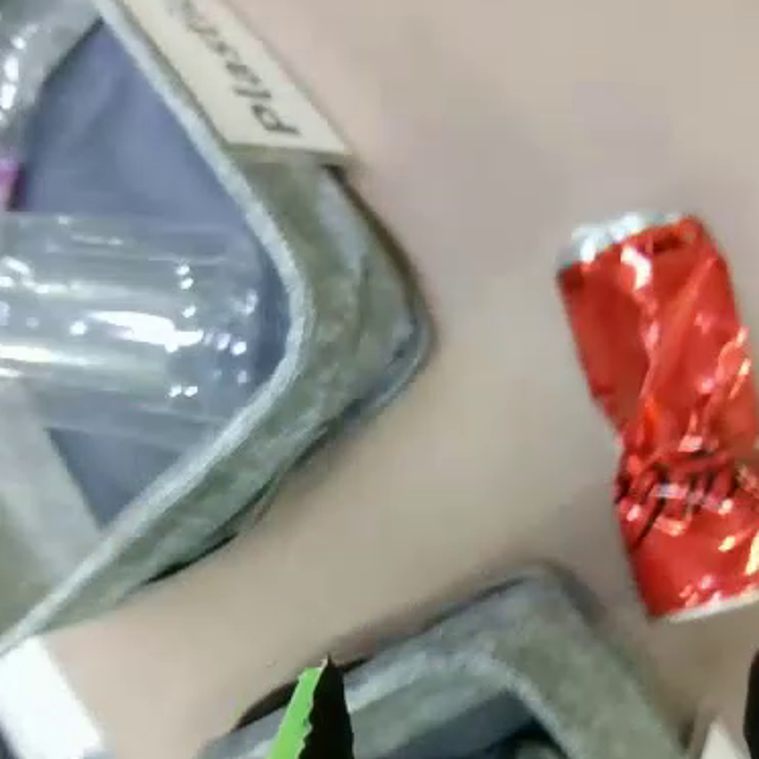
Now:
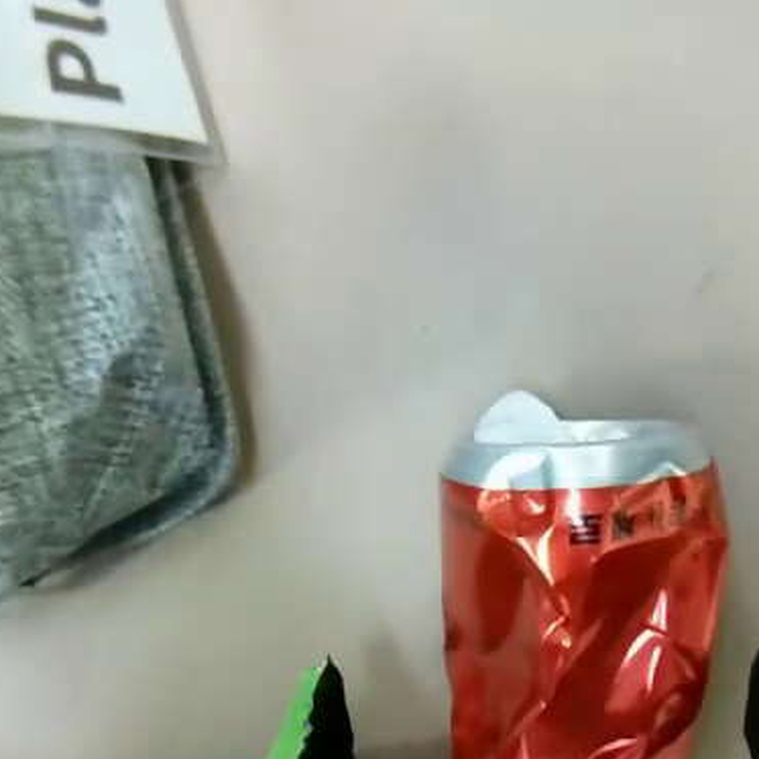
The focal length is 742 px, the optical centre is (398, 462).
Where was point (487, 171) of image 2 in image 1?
[526, 123]
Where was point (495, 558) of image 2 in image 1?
[599, 300]
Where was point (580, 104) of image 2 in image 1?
[566, 70]
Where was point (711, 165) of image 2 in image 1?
[650, 80]
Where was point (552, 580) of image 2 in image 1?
[634, 297]
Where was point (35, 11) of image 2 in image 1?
[234, 90]
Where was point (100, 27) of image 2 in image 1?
[268, 95]
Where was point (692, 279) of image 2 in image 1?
[661, 145]
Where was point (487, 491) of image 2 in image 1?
[583, 262]
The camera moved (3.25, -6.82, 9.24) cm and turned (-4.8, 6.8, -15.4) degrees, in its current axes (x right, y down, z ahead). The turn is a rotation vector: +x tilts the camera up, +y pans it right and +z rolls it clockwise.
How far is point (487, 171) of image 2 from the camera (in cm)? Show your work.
Same point in image 1: (526, 123)
Lens distortion: too large to triangulate
Estimated depth ≈ 15.3 cm
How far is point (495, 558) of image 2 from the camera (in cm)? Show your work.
Same point in image 1: (599, 300)
Lens distortion: too large to triangulate
Estimated depth ≈ 12.3 cm
